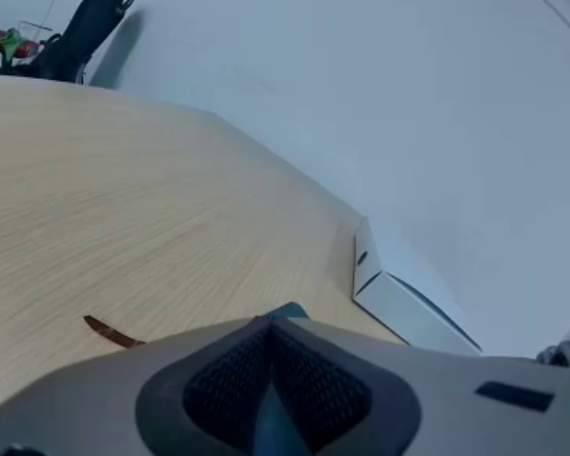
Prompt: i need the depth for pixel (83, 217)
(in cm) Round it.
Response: 16cm.

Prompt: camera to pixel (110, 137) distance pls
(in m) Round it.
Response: It's about 0.28m away.

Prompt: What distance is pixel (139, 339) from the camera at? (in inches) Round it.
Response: Around 5in.

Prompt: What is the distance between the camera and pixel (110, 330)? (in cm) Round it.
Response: 12cm.

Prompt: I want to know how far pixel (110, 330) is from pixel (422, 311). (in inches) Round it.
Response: About 14in, straight-line.

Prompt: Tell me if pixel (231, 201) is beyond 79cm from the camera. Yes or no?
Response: No

